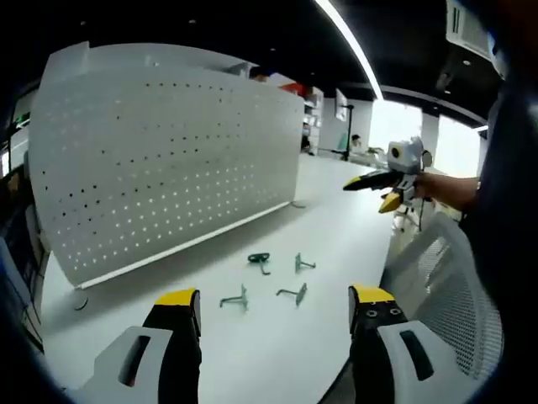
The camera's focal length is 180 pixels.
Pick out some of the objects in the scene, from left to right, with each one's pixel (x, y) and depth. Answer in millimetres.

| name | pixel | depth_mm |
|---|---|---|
| green metal hook | [242, 300] | 246 |
| green metal hook | [260, 258] | 340 |
| green metal hook | [298, 263] | 337 |

